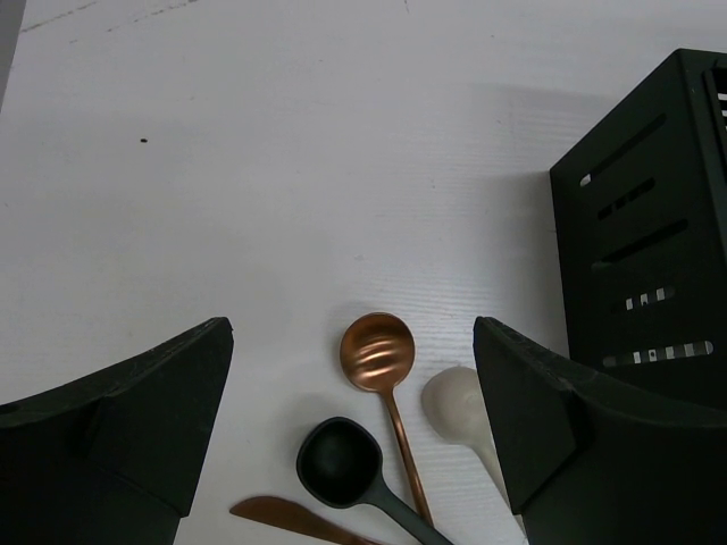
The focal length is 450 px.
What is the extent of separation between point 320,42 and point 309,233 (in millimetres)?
165

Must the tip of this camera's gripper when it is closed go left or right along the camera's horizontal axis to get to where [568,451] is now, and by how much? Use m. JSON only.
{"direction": "right", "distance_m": 0.042}

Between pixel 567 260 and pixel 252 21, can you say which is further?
pixel 252 21

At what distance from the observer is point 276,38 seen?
0.352m

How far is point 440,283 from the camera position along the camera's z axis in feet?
1.030

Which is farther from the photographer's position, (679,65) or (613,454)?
(679,65)

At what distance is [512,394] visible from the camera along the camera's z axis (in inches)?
4.30

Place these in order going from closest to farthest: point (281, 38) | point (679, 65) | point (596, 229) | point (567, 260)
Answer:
1. point (679, 65)
2. point (596, 229)
3. point (567, 260)
4. point (281, 38)

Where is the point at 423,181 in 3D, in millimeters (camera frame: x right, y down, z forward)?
(42, -73, 334)

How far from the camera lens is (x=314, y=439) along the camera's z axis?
0.251 meters

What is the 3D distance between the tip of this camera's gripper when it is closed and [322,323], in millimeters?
148

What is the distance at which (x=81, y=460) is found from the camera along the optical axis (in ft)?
0.238

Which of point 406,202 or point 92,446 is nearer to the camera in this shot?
point 92,446

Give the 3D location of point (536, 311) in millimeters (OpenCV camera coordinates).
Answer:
(122, 24, 318)

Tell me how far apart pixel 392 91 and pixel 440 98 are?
39 mm

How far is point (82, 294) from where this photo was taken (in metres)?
0.278

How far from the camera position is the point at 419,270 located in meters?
0.314

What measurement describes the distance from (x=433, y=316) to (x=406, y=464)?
9.7 centimetres

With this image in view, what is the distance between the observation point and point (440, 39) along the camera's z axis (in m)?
0.374

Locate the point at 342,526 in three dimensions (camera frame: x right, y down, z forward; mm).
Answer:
(-14, 147, 262)

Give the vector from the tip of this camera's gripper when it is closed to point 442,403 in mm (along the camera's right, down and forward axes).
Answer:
(52, 60, 123)

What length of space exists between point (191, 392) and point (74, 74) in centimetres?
31.7

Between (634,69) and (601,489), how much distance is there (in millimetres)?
446

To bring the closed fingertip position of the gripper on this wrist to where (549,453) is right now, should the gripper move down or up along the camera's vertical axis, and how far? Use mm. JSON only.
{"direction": "down", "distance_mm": 19}

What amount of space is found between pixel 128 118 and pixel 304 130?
0.411 feet

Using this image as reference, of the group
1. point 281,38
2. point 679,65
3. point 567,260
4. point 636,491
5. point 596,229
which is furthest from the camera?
point 281,38

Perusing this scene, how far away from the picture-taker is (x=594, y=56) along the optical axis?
1.296ft
